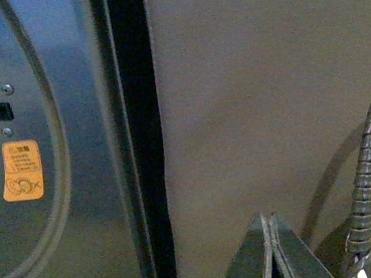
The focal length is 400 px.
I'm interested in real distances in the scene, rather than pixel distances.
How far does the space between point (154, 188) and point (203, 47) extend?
146 mm

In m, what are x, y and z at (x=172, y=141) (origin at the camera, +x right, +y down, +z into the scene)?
(-0.010, 0.002, 0.335)

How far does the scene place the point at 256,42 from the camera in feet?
0.918

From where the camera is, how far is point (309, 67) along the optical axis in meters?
0.283

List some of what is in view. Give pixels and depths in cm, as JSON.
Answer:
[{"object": "brown upholstered panel", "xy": [323, 46], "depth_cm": 27.4}]

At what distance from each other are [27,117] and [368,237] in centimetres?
25.2

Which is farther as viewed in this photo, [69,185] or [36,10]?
[69,185]

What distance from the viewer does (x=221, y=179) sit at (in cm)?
33.9

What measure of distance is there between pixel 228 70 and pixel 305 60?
5.6cm

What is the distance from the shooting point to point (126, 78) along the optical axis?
31.6 centimetres

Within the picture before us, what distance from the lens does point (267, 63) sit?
0.286m

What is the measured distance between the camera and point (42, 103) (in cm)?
30.7

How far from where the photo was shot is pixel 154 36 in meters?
0.295

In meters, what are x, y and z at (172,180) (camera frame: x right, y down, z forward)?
(-0.011, 0.037, 0.352)

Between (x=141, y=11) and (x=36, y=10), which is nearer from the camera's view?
(x=36, y=10)

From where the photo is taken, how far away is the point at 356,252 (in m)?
0.192

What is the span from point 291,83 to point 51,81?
0.571 feet
